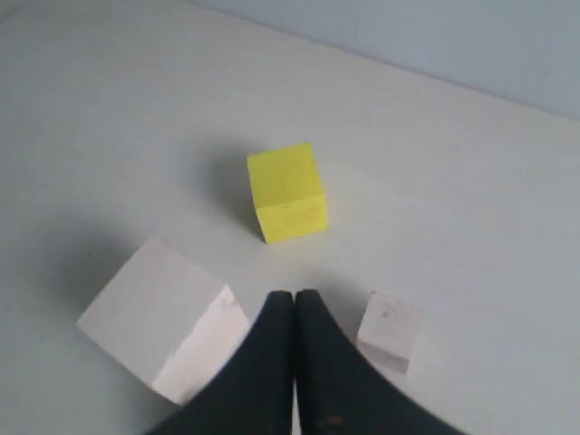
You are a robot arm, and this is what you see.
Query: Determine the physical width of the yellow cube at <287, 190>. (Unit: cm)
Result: 6.0
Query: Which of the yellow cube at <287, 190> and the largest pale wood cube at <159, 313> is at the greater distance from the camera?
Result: yellow cube
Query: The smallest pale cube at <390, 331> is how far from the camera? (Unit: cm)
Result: 33.3
